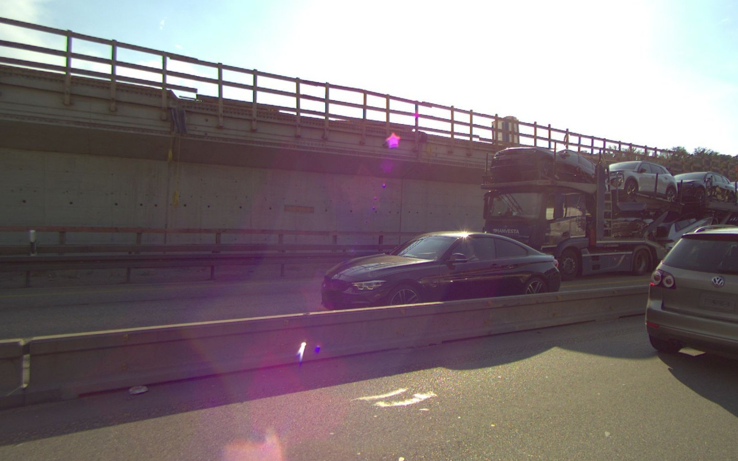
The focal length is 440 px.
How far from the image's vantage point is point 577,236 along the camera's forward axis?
13.5 m

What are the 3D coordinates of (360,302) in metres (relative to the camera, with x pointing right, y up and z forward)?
(-0.14, -1.10, 7.03)

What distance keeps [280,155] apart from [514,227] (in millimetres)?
8447

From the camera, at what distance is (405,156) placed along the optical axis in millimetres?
18467

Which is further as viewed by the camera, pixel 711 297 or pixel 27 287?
pixel 27 287

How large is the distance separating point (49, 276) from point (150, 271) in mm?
2334

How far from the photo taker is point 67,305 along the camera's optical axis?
24.7 ft

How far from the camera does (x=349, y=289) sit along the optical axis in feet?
23.3

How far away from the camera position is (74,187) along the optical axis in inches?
526

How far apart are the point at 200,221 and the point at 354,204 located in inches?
241

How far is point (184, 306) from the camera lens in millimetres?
7545

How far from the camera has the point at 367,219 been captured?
18.8 metres

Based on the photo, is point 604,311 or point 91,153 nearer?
point 604,311

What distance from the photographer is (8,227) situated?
11335 millimetres

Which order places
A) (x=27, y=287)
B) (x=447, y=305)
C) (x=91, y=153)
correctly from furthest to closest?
1. (x=91, y=153)
2. (x=27, y=287)
3. (x=447, y=305)

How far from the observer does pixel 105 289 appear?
9229 mm

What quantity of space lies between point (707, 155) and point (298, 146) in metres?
31.2

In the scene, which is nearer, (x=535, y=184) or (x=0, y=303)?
(x=0, y=303)

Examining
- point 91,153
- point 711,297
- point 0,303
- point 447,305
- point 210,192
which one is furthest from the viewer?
point 210,192

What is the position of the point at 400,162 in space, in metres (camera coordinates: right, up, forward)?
(1.29, 2.73, 18.61)

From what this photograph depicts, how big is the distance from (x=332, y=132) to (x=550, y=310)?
456 inches

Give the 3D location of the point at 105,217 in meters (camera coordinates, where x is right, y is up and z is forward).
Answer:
(-8.27, 0.39, 13.78)

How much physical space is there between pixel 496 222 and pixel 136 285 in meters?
10.1
